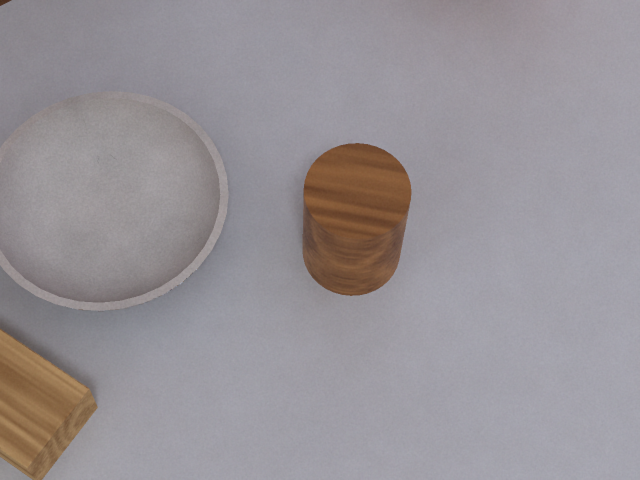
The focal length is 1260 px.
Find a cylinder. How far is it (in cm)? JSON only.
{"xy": [354, 218], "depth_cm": 42.0}
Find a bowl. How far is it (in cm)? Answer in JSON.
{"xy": [108, 200], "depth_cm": 47.1}
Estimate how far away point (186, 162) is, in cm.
47.1
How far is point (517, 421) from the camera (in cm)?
44.2
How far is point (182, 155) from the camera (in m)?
0.472
